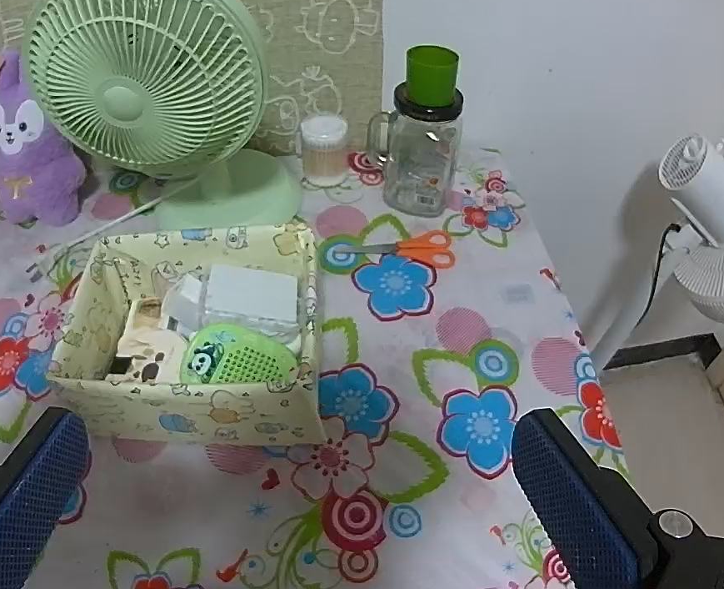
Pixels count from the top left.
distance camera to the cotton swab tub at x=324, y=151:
57.4 cm.
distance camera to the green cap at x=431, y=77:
45.5 cm.
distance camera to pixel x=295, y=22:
52.8 cm.
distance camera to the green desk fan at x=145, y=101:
35.1 cm.
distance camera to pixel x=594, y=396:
43.6 cm.
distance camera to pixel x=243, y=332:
39.5 cm.
